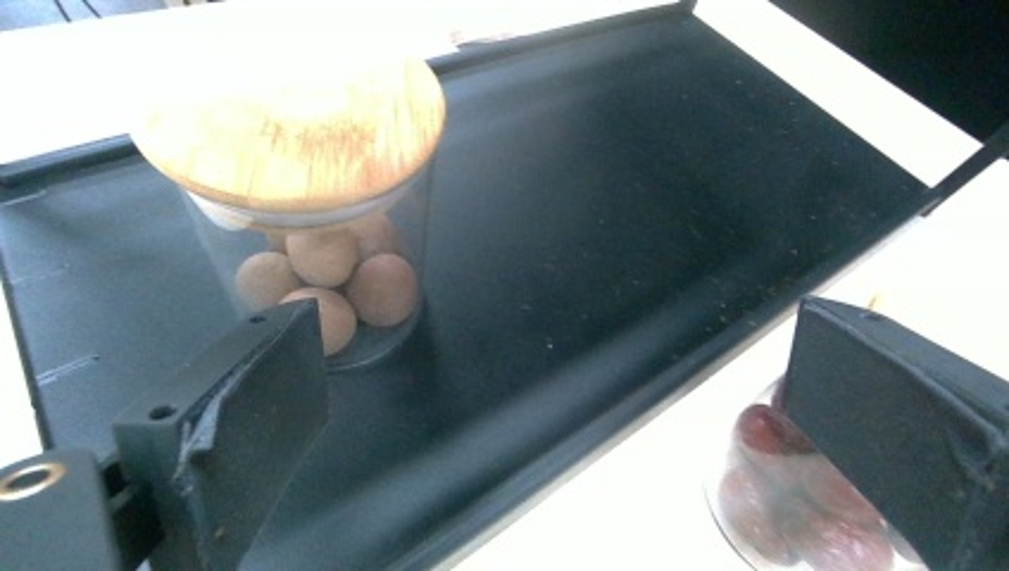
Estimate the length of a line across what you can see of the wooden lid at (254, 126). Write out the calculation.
Real size ≈ 6.0 cm
Endpoints: (144, 120), (436, 138)
Size in pixels = √((436 − 144)² + (138 − 120)²) = 293 px
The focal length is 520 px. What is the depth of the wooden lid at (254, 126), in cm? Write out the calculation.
Depth = focal length × real size ÷ size in pixels = 520 × 6.0 ÷ 293 = 10.6 cm
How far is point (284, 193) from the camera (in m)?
0.101
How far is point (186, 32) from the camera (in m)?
0.275
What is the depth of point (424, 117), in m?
0.122
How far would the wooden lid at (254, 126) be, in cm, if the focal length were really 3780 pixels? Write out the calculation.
Depth = focal length × real size ÷ size in pixels = 3780 × 6.0 ÷ 293 = 77.4 cm
